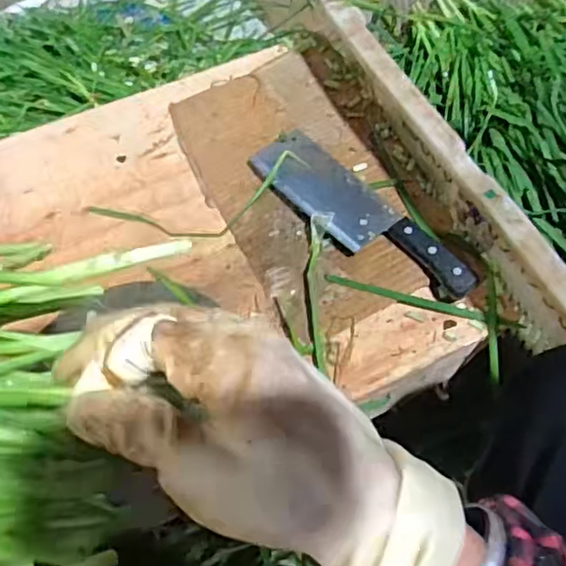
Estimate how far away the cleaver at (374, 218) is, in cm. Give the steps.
Endpoints: (264, 146), (459, 299)
Actual size ≈ 25.1 cm
Size in the image = √((459 − 264)² + (299 − 146)²) = 248 px
Focal length ≈ 600 px
Depth = focal length × actual size ÷ size in the image = 600 × 25.1 ÷ 248 = 60.7 cm
